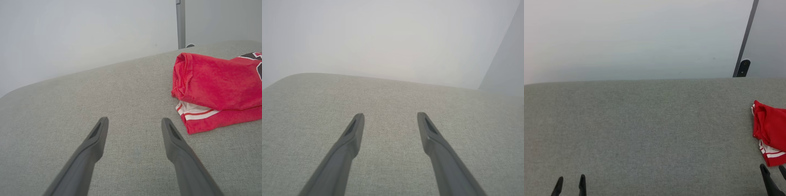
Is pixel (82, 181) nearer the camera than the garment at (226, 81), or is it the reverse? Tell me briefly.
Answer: Pretty sure it's pixel (82, 181).
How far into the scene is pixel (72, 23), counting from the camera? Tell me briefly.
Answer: The camera is 60.3 centimetres from pixel (72, 23).
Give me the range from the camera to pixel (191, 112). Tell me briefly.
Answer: The depth is 23.3 centimetres.
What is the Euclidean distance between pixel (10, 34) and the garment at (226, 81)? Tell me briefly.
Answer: 91.8 centimetres or so.
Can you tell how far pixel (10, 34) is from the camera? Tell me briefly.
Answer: I'd estimate 64.6 centimetres.
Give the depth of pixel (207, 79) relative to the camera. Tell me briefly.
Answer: Somewhere near 25.1 centimetres.
